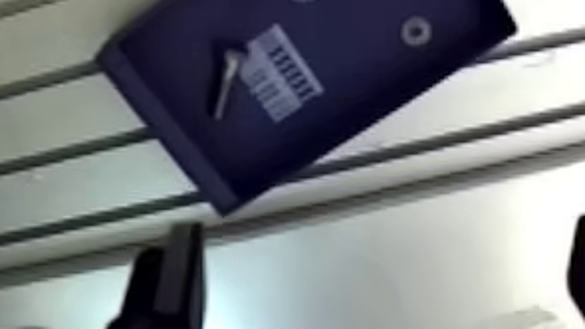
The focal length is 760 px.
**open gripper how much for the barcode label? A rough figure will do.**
roughly 0.04 m

